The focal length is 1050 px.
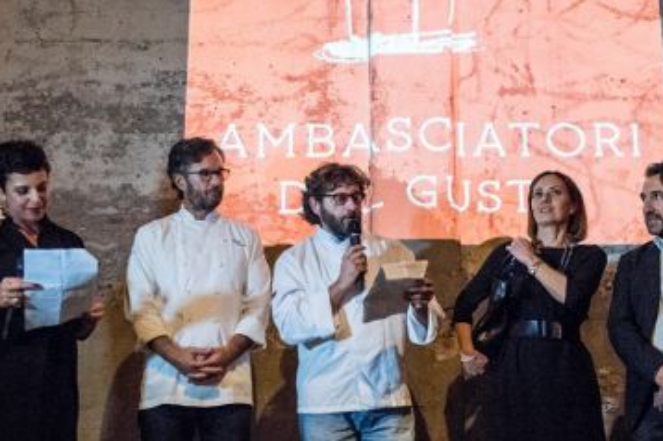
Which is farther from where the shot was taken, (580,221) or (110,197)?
(110,197)

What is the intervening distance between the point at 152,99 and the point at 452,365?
1857mm

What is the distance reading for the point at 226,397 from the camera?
361 centimetres

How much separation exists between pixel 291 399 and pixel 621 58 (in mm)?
2233

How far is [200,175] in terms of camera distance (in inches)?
150

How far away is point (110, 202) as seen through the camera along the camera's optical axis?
15.7 ft

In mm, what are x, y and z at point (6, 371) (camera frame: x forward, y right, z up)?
(3418, -1062, -494)

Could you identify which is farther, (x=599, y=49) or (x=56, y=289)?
(x=599, y=49)

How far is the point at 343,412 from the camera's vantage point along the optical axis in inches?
142

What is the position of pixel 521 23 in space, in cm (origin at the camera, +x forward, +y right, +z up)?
(508, 91, 94)

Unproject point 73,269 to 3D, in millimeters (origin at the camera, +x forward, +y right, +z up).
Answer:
(3364, -826, -158)

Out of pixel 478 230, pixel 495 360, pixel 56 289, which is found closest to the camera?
pixel 56 289

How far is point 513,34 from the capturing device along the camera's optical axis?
506cm

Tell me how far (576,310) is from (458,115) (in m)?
1.40

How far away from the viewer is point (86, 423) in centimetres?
449

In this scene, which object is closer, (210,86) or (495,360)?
(495,360)

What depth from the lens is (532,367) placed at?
378 cm

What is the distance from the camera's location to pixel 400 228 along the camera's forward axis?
15.5ft

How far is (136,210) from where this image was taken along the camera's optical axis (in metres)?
4.77

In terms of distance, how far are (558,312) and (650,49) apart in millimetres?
1794

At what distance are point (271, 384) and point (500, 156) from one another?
4.88 ft

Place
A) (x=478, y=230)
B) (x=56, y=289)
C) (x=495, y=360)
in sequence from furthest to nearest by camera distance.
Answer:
1. (x=478, y=230)
2. (x=495, y=360)
3. (x=56, y=289)

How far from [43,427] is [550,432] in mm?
1749
